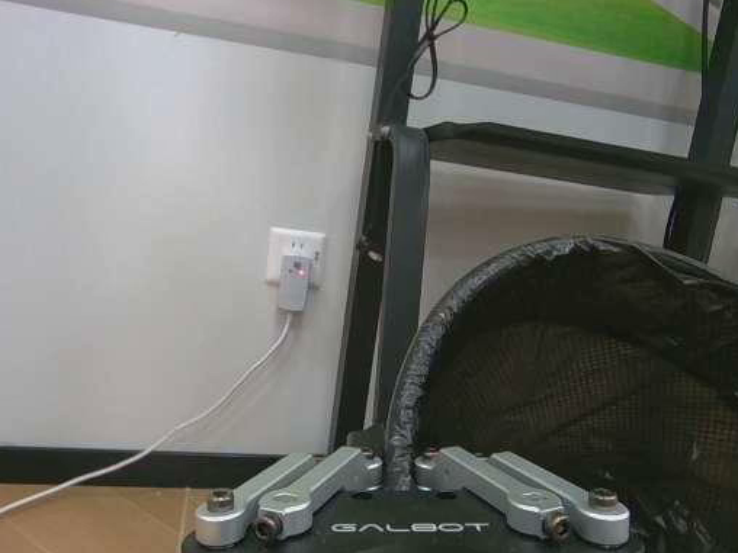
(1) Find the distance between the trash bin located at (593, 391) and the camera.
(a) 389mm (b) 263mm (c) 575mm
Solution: (b)
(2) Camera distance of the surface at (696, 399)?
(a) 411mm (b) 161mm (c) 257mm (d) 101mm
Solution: (c)
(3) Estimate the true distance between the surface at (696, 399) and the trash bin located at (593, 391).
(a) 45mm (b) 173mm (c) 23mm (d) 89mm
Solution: (a)
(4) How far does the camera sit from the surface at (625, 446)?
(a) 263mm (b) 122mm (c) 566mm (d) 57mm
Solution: (a)
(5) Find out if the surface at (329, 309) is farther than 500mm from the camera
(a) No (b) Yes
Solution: (b)
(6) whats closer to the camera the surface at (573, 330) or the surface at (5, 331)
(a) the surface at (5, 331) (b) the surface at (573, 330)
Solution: (b)
